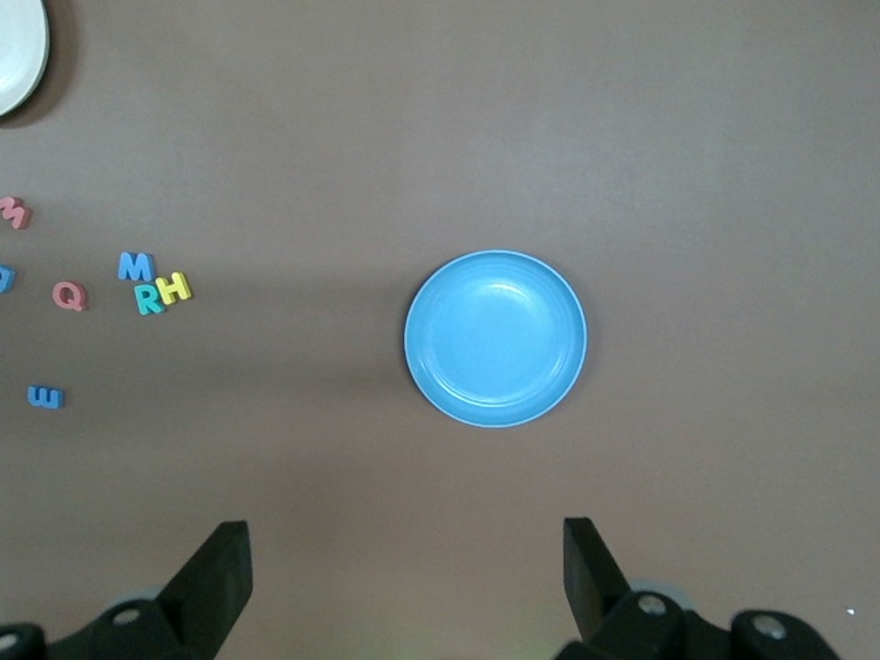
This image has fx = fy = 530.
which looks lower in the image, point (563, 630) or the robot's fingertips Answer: Point (563, 630) is lower in the image.
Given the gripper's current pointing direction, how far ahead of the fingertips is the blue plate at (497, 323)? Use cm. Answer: 43.3 cm ahead.
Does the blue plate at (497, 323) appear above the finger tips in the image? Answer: Yes.
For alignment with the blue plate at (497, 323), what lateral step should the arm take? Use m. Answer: Approximately 0.075 m to the right.
